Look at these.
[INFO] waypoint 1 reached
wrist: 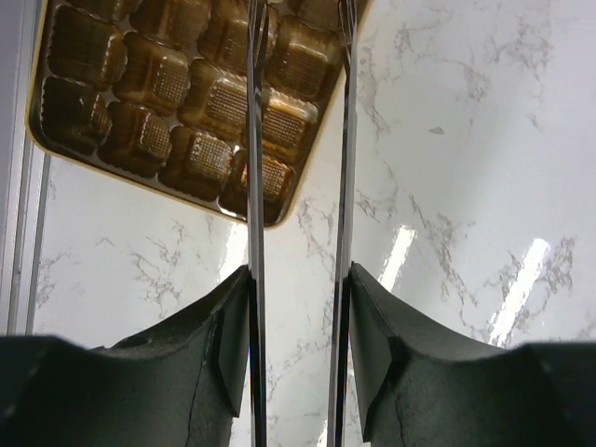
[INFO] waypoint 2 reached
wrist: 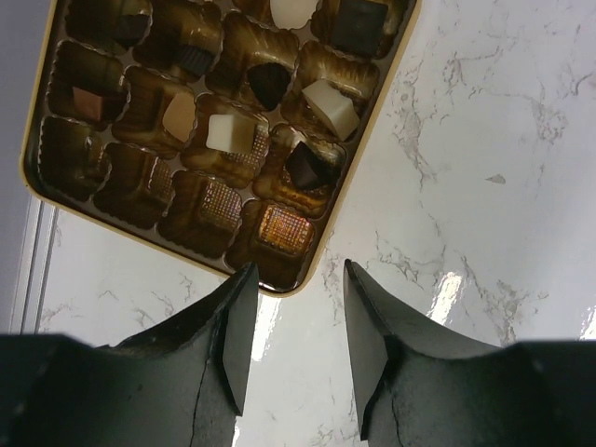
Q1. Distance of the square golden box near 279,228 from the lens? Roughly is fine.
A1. About 24 centimetres.

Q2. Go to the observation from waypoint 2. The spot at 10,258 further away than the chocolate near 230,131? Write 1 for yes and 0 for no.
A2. 1

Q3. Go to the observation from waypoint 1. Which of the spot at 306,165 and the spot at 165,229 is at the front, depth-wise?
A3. It's the spot at 306,165.

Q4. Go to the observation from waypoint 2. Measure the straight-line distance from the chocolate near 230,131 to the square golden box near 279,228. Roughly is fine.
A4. It's about 7 centimetres.

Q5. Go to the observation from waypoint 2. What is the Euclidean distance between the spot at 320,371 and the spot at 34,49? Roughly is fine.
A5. 31 centimetres

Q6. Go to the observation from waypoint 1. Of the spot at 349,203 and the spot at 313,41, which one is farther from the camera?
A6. The spot at 349,203.

